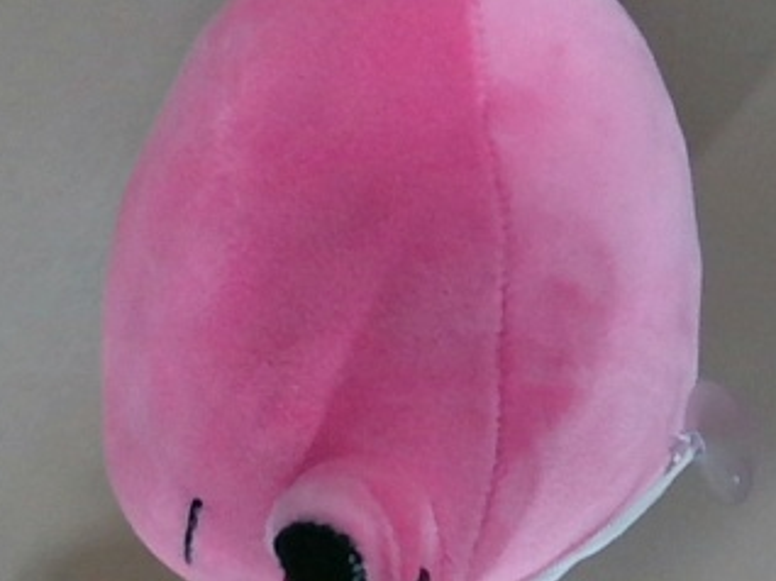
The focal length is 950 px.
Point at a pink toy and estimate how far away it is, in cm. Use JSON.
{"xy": [403, 301], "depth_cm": 15.3}
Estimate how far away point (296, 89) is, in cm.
16.1
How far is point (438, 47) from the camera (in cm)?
16.0
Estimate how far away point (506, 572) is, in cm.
15.6
